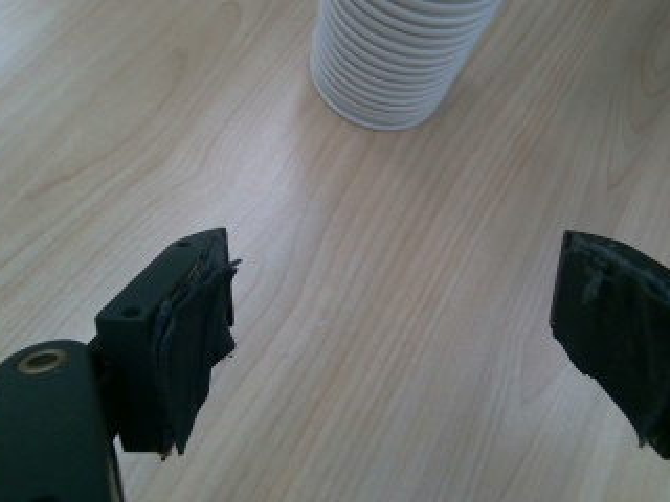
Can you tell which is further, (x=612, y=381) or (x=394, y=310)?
(x=394, y=310)

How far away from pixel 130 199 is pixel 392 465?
15.5 centimetres

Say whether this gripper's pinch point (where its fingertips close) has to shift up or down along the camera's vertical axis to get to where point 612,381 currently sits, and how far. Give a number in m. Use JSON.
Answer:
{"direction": "down", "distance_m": 0.020}

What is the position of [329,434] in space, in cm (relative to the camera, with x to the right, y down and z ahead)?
(-0.2, 7.2, 17.9)

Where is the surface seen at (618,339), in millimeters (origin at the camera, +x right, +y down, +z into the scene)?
(46, 14, 72)

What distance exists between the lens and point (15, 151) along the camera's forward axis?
196mm

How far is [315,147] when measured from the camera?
22.0cm

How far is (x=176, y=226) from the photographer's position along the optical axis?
0.645 feet

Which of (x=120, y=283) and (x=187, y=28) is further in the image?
(x=187, y=28)

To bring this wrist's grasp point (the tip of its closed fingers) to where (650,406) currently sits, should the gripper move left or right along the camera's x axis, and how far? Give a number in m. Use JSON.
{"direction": "right", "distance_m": 0.034}

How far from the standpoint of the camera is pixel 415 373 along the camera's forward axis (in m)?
0.192

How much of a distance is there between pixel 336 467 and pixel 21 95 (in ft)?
0.687

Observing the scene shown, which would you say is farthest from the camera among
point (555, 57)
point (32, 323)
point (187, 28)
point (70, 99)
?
point (555, 57)

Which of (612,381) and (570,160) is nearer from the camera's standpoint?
(612,381)

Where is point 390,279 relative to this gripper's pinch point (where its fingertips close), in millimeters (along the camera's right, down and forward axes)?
(12, 11, 93)

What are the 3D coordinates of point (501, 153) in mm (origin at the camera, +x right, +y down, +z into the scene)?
(87, -51, 236)

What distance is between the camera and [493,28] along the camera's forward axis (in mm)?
263

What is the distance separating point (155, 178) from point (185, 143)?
22mm

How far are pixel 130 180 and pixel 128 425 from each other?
0.504 ft

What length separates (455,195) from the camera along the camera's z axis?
0.223 meters

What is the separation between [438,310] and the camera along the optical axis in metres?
0.203

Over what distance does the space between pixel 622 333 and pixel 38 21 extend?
10.49 inches

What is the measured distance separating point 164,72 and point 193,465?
176 millimetres

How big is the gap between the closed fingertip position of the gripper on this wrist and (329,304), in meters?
0.088

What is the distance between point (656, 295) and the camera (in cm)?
6.6

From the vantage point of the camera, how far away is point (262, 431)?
0.176 metres

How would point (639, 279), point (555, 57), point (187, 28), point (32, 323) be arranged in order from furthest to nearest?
point (555, 57) → point (187, 28) → point (32, 323) → point (639, 279)
